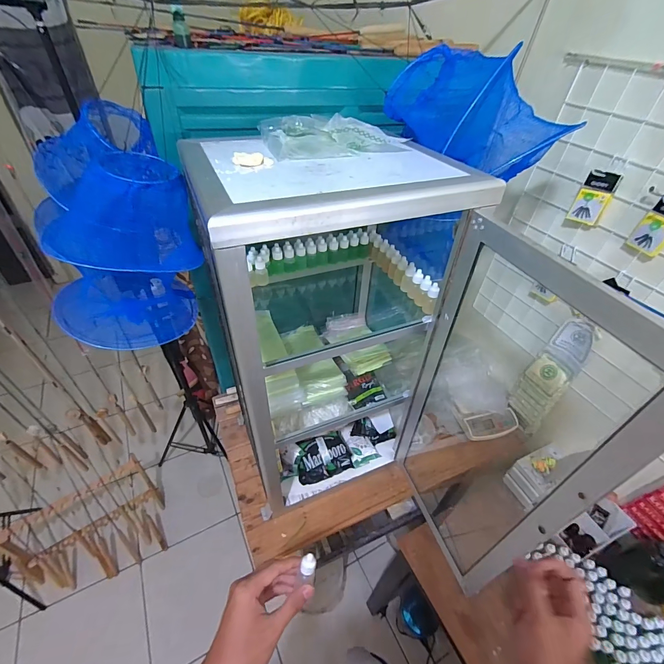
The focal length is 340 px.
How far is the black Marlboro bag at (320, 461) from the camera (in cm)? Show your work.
Edges: (295, 470), (351, 452)
Physical span ≈ 13.8 cm
Span in the image = √((351 − 295)² + (470 − 452)²) = 59 px
Depth = focal length × physical span ÷ span in the image = 340 × 13.8 ÷ 59 = 79.5 cm
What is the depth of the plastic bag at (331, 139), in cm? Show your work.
Edges: (265, 144), (403, 139)
Physical span ≈ 20.1 cm
Span in the image = √((403 − 265)² + (144 − 139)²) = 138 px
Depth = focal length × physical span ÷ span in the image = 340 × 20.1 ÷ 138 = 49.5 cm
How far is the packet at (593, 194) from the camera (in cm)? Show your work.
Edges: (606, 171), (580, 224)
Physical span ≈ 11.5 cm
Span in the image = √((606 − 580)² + (224 − 171)²) = 59 px
Depth = focal length × physical span ÷ span in the image = 340 × 11.5 ÷ 59 = 66.3 cm
